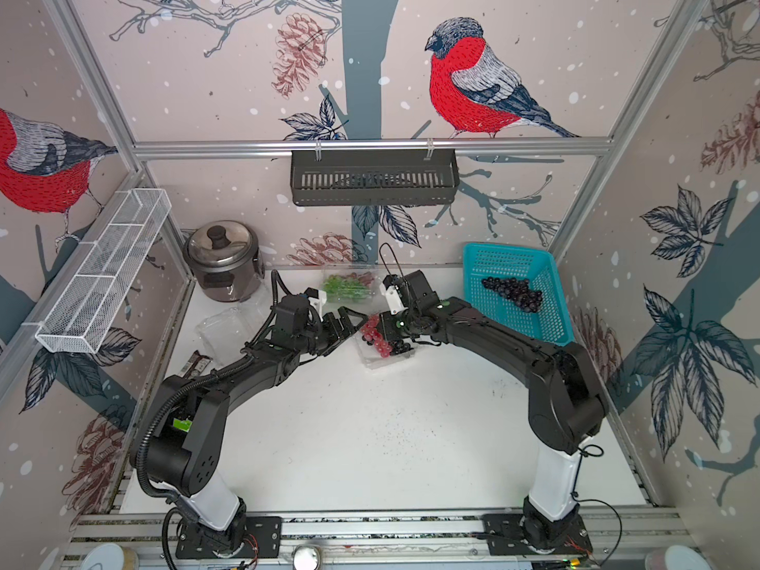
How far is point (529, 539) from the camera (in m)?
0.71
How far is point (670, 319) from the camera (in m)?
0.76
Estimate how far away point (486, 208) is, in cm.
112.9
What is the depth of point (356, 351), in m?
1.00
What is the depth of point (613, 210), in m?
0.98
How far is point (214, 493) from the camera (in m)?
0.57
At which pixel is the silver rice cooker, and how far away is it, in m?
(225, 259), 1.018 m
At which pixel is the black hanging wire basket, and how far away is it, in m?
(336, 179), 1.083 m
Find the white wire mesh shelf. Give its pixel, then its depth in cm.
(76, 316), 72.1 cm
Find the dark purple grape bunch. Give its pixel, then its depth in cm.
(519, 290), 111.7 cm
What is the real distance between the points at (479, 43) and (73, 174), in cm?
90.0
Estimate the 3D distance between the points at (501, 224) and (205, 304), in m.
0.94
